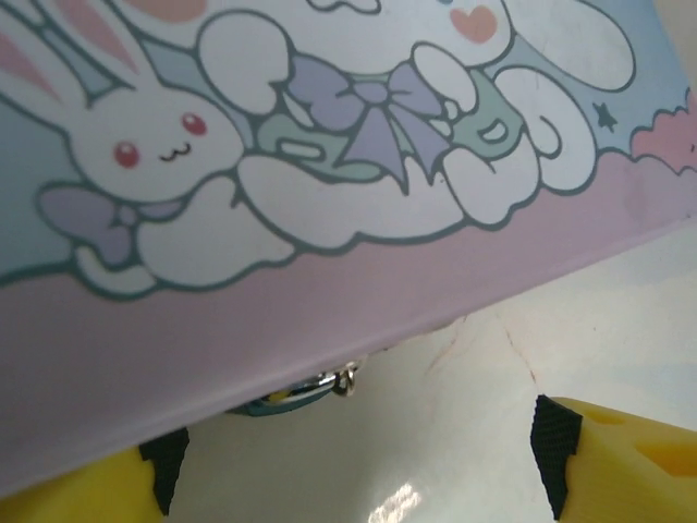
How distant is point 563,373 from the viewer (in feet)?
0.512

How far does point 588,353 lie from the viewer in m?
0.165

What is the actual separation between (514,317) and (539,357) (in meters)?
0.017

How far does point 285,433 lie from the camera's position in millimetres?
108

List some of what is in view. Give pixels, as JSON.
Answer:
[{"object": "light-blue cartoon tin", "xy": [359, 174]}, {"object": "padlock", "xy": [285, 397]}]

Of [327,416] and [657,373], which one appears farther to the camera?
[657,373]

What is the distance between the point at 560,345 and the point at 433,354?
0.192ft

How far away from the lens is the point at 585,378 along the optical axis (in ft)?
0.526

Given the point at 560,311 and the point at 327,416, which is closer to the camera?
the point at 327,416

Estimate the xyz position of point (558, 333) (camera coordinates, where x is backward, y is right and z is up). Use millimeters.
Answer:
(-160, 79, -28)

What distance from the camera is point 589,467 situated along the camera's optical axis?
0.072 m

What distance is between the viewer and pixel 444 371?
0.134 meters

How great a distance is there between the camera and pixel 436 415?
5.04 inches

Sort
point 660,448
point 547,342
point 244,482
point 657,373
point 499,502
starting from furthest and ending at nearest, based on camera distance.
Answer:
point 657,373 > point 547,342 > point 499,502 > point 244,482 > point 660,448

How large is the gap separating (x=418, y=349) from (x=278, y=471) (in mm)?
53

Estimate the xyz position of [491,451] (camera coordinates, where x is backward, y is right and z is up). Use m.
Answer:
(-0.134, 0.045, -0.060)

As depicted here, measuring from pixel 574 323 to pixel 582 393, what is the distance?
0.087ft

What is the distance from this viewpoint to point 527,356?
15.0 centimetres
